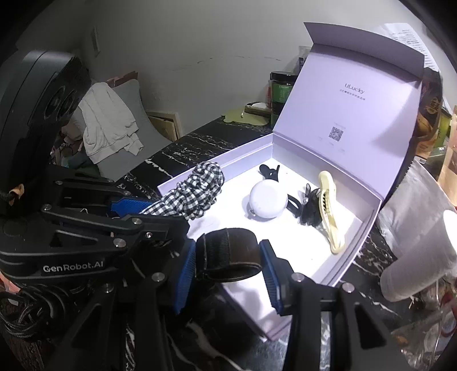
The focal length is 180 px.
Prompt: the white round case, width
[centimetres] Number only.
Response: 5.1

Prompt: please estimate depth for the black-and-white checked scrunchie
[centimetres] Number only.
Response: 13.9

Prompt: For the open lilac box and the cream hair clip, which is farther from the camera?
Response: cream hair clip

Prompt: Which is the more faraway one, the white round case or the white garment?
Response: white garment

